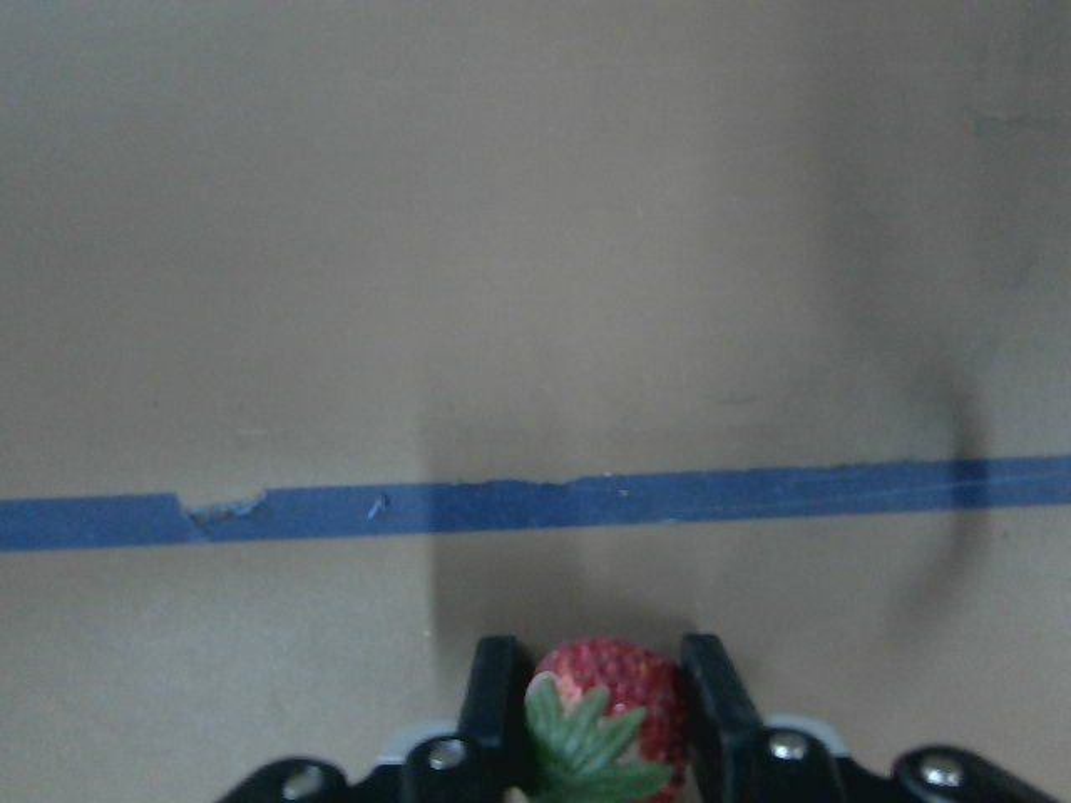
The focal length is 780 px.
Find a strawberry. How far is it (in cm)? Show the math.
Pixel: (604, 701)
Edge pixels: (526, 721), (683, 721)
Size in pixels = 683 − 526 = 157 px
Physical size ≈ 2.8 cm
Depth = focal length × physical size / size in pixels = 780 × 2.8 / 157 = 13.9 cm
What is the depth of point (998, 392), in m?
0.151
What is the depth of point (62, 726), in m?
0.149
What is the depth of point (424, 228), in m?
0.143
